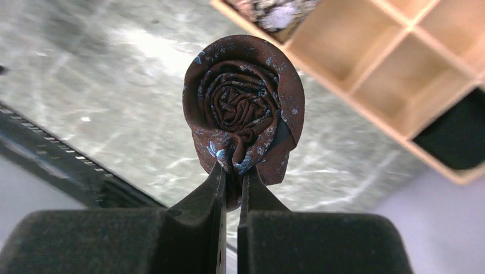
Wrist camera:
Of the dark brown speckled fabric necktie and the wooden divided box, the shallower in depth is the dark brown speckled fabric necktie.
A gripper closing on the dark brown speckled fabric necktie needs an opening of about 63 mm.
